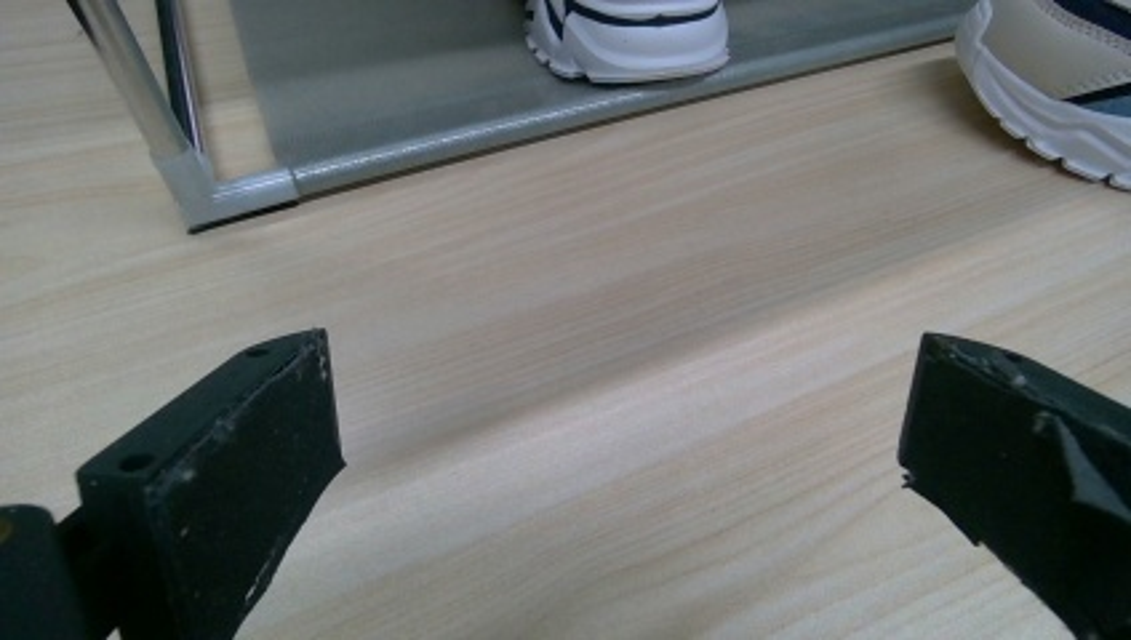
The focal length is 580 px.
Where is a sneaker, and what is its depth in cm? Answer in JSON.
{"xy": [606, 41], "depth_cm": 22.2}
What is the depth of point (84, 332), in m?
0.164
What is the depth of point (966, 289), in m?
0.197
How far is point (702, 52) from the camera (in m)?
0.228
